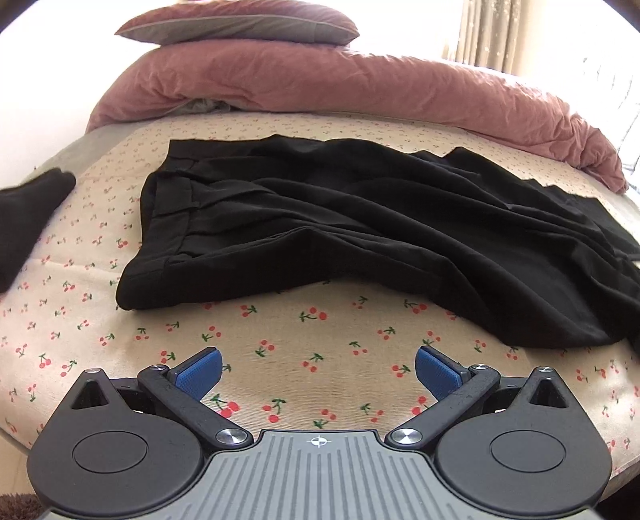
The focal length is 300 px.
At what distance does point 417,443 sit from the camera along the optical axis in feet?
0.19

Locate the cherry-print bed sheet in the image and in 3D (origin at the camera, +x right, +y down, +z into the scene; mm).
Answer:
[304, 344], at (-11, 45, 193)

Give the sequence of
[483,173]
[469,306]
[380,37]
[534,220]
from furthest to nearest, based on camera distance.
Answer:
[380,37], [483,173], [534,220], [469,306]

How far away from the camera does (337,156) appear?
284 millimetres

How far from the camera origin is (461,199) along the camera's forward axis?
268 mm

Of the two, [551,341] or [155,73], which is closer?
[551,341]

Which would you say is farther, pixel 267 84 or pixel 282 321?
pixel 267 84

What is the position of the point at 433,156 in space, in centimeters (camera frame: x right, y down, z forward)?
(18.5, -20.0, 44.4)

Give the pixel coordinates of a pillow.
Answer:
[240, 24]

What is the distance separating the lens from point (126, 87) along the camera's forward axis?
0.55 metres

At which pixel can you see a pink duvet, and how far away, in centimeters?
(320, 88), 56.6 centimeters

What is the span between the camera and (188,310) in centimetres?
20.5

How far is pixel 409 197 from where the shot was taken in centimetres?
28.0

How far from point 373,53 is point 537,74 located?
217.4 centimetres

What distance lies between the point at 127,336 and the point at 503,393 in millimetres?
227

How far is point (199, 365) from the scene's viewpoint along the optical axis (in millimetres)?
110

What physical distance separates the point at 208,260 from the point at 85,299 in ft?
0.44

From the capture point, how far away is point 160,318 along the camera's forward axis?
198 mm

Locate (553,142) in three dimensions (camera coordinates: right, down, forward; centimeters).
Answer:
(72.0, -41.5, 64.5)

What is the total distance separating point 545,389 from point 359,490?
74 mm
